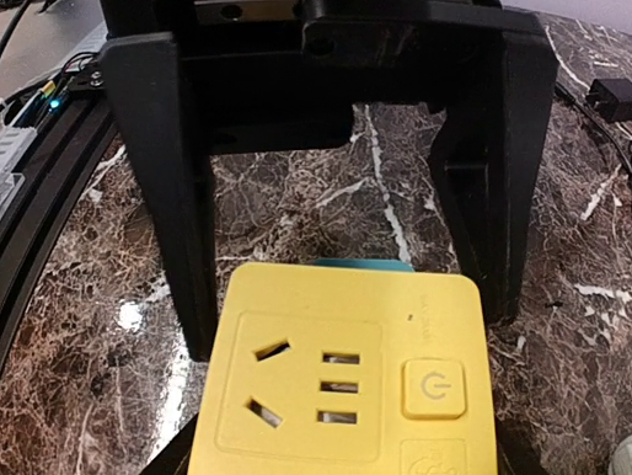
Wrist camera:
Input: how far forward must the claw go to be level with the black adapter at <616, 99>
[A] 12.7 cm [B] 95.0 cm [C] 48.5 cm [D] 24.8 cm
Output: D
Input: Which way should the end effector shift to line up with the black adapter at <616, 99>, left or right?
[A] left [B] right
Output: B
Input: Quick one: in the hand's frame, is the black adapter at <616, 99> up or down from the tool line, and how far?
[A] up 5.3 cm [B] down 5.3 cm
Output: A
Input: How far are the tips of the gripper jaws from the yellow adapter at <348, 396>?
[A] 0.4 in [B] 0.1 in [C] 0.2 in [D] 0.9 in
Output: D
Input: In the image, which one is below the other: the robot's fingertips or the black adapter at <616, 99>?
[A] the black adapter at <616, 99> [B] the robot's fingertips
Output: B
